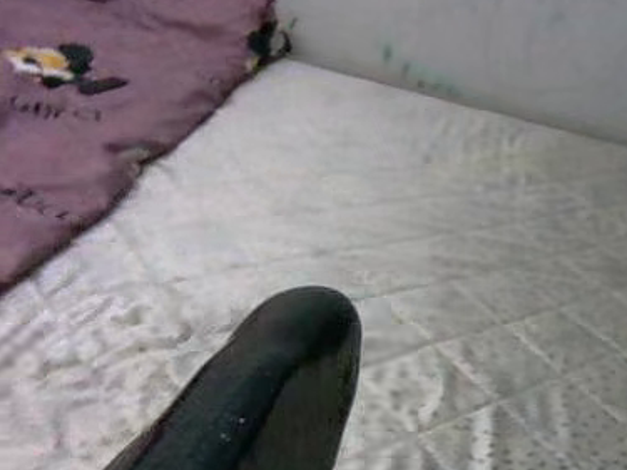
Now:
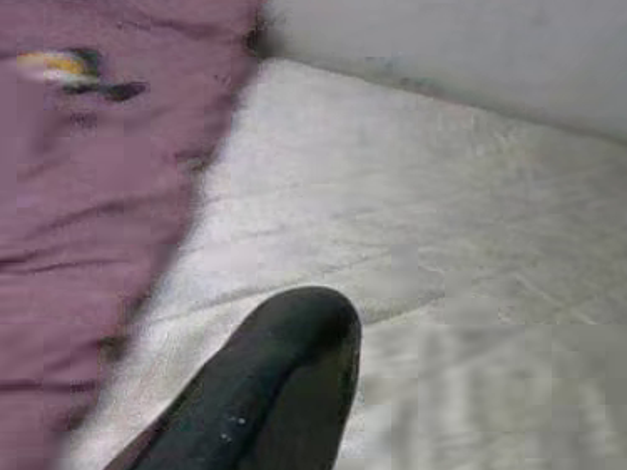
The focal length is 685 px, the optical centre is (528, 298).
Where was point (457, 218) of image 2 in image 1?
[414, 221]
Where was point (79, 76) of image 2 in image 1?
[58, 70]
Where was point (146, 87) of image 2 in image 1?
[125, 82]
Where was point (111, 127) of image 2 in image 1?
[64, 118]
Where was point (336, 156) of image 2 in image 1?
[306, 154]
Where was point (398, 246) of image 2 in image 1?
[330, 247]
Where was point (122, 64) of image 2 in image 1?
[109, 60]
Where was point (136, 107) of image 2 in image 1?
[101, 100]
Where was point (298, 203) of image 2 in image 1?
[237, 198]
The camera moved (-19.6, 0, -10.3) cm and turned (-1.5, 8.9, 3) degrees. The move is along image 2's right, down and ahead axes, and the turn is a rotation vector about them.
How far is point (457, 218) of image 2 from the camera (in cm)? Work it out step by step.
In image 1: (414, 221)
Lens distortion: small
Without the rotation = (414, 221) rotated by (1.5, -8.9, -3) degrees = (296, 209)
Parallax in x = 296 - 457 = -161 px
Pixels from centre = 296 - 528 = -232 px
Depth = (focal length * move right - pixels from centre * move ahead) / parallax = (685 * (-19.6) - (-232) * (-10.3)) / (-161) = (-13426 - 2389.6) / (-161) = -15815.6 / (-161) = 98.2 cm
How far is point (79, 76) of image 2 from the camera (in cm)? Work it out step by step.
In image 1: (58, 70)
Lens distortion: small
Without the rotation = (58, 70) rotated by (1.5, -8.9, -3) degrees = (-139, 49)
Parallax in x = -139 - 79 = -218 px
Pixels from centre = -139 - 528 = -667 px
Depth = (focal length * move right - pixels from centre * move ahead) / parallax = (685 * (-19.6) - (-667) * (-10.3)) / (-218) = (-13426 - 6870.1) / (-218) = -20296.1 / (-218) = 93.1 cm
